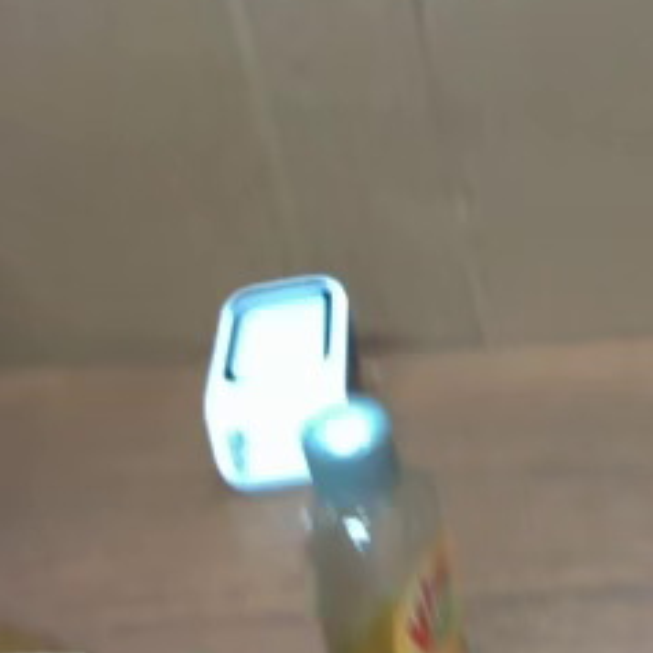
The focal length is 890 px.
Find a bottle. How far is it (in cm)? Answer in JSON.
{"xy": [377, 547], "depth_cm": 29.9}
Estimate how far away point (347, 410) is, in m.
0.305
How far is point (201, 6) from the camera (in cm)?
65.3
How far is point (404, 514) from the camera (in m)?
0.304
